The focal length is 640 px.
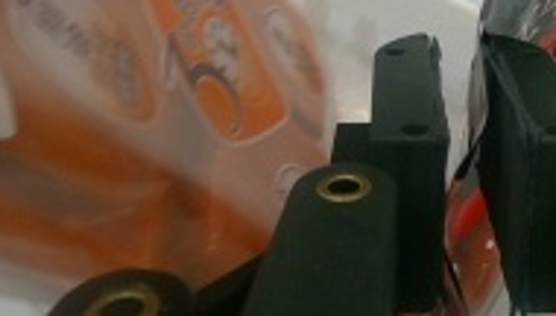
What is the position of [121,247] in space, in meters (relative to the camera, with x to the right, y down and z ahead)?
(-0.027, 0.016, 0.127)

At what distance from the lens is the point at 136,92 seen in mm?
133

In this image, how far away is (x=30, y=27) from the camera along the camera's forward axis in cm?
11.4

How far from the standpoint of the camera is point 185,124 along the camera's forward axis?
146mm

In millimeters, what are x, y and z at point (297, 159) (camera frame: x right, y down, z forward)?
(6, 0, 188)

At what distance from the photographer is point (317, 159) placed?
0.20 metres

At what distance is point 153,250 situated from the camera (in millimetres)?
133

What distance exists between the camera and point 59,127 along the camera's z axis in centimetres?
11.0

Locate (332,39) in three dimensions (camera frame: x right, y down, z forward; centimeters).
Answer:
(2.3, -5.0, 26.9)

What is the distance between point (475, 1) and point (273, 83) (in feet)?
0.38

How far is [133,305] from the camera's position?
6.7 cm

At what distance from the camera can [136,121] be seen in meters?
0.13

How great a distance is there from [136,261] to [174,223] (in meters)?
0.01

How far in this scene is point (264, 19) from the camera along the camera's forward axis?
0.21m
